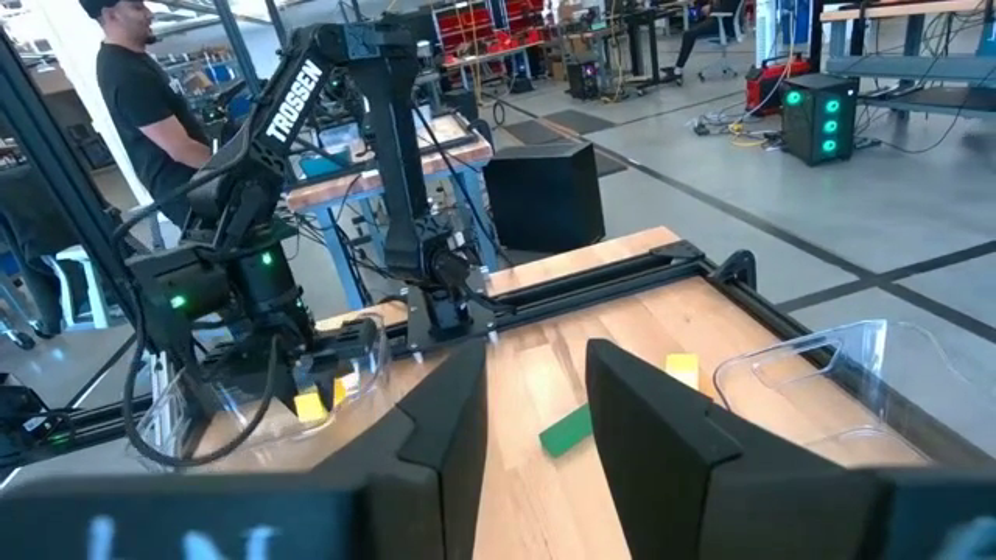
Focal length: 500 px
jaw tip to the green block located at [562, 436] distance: 0.410 meters
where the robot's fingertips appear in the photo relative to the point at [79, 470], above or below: above
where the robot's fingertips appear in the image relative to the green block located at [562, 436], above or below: above
